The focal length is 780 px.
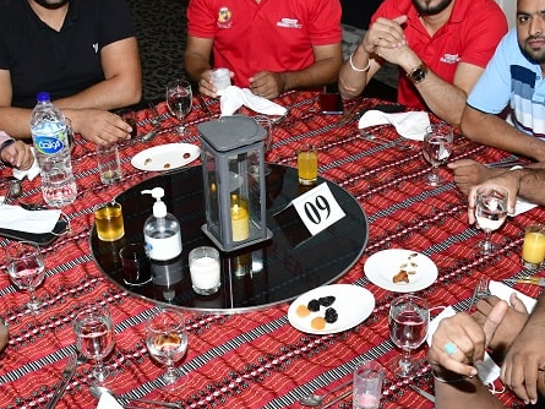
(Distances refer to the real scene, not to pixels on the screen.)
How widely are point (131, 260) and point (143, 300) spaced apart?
210 mm

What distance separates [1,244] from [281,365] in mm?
1114

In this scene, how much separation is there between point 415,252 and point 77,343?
1071 millimetres

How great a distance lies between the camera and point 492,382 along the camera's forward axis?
6.61 ft

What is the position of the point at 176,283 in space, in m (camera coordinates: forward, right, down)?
(2.38, -0.29, 0.24)

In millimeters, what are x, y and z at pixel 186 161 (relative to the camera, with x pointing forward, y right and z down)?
(3081, -339, -169)

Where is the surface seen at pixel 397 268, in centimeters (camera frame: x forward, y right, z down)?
(240, 39, 20)

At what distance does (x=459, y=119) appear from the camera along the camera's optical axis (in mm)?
3514

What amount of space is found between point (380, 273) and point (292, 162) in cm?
79

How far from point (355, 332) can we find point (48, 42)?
246 centimetres

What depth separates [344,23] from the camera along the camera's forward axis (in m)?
6.63

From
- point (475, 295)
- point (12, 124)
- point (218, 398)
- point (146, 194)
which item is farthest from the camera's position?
point (12, 124)

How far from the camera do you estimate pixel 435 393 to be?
6.13ft

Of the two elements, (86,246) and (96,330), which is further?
(86,246)

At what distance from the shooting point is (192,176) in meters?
2.95

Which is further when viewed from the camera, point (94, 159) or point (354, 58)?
point (354, 58)

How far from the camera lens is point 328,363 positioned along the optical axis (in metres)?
2.05

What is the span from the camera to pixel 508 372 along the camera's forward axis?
2.01 m

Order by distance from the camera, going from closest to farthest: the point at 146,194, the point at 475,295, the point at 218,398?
the point at 218,398, the point at 475,295, the point at 146,194

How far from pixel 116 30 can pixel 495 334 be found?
2632mm

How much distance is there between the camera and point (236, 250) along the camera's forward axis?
251 cm

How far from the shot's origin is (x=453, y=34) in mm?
3845

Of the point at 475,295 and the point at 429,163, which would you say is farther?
the point at 429,163
